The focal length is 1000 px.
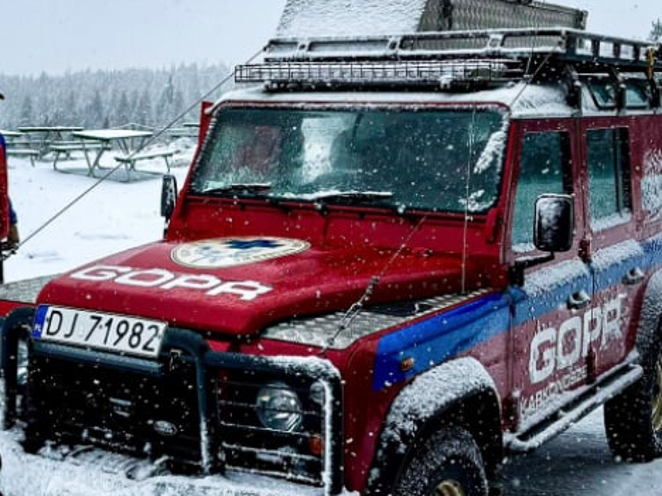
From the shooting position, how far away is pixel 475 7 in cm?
660

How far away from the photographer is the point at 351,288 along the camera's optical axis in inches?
160

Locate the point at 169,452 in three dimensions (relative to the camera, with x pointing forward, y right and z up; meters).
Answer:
(3.59, -0.59, -0.74)

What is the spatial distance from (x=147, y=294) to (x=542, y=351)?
2100 millimetres

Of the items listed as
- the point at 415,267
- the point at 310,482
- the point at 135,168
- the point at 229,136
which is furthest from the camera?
the point at 135,168

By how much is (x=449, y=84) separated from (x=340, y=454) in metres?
2.22

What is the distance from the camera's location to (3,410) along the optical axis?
386 cm

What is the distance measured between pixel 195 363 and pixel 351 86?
2.26m

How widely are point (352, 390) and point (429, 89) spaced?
6.80 ft

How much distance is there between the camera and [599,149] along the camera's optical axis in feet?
18.8

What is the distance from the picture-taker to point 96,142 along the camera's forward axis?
23.7 m

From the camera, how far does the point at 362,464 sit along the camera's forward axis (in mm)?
3487

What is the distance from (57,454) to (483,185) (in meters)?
2.23

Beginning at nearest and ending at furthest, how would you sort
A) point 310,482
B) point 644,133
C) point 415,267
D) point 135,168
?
point 310,482 < point 415,267 < point 644,133 < point 135,168

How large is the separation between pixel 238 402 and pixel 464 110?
203cm

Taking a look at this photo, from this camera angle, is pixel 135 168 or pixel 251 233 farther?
pixel 135 168

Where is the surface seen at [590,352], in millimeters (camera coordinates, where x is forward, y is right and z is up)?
(5558, 1384, -562)

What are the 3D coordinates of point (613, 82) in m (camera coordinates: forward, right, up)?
(5.90, 1.59, 0.94)

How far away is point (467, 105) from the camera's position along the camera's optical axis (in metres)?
4.79

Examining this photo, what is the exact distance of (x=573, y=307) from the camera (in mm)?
5248

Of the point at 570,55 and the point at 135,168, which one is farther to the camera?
the point at 135,168

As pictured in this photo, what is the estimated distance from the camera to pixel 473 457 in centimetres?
406
